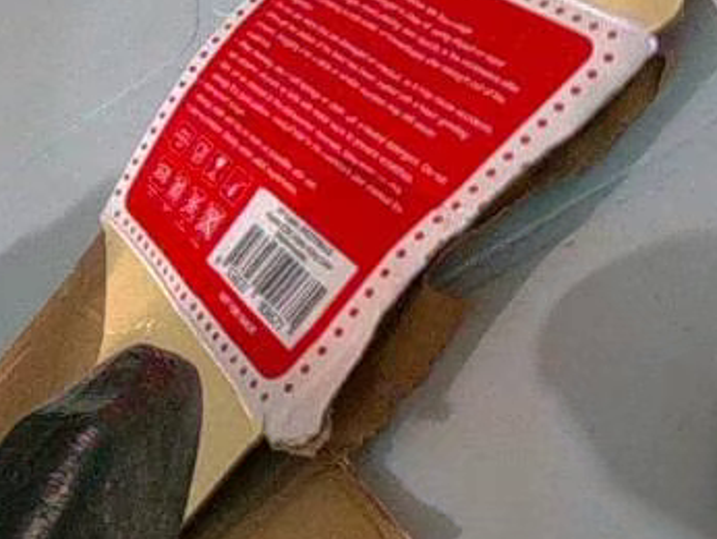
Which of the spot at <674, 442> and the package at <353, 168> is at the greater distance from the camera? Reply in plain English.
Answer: The package at <353, 168>, it's more distant.
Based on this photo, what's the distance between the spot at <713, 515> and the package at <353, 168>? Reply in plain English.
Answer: I get 8.1cm.
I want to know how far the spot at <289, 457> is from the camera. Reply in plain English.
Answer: Around 13.2cm.
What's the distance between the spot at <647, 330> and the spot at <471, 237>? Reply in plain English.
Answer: The distance is about 3.2cm.
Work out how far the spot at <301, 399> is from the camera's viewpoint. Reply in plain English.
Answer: 13.1cm, roughly.
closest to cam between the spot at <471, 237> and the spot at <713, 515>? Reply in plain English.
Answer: That's the spot at <713, 515>.
